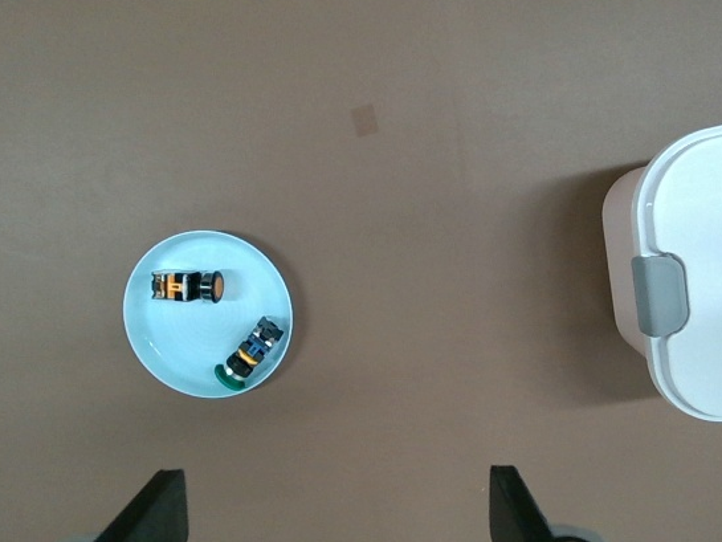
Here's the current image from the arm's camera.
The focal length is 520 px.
Estimate the camera's range to the switch at (186,285).
(a) 527 mm
(b) 913 mm

(a)

Give me the direct distance from the switch at (186,285) to point (220,43).
(a) 683 mm
(b) 153 mm
(c) 415 mm
(d) 252 mm

(d)

Find the depth of point (563,257).
(a) 1379 mm
(b) 2198 mm
(c) 543 mm
(d) 865 mm

(c)

Point (515,115) from point (670,130), distance?
(a) 161 mm
(b) 324 mm

(a)

What's the camera depth reading for point (515,115)?
(a) 882 mm
(b) 527 mm

(b)

i need the depth for point (416,61)
(a) 196 mm
(b) 321 mm
(c) 526 mm

(c)

What depth would a depth sensor at the camera report for point (220,43)?
(a) 851 mm
(b) 336 mm
(c) 535 mm
(d) 211 mm

(c)

How much distance lies between point (195,81) and point (416,61), point to point?
(a) 230 mm
(b) 436 mm
(c) 122 mm
(d) 823 mm

(a)

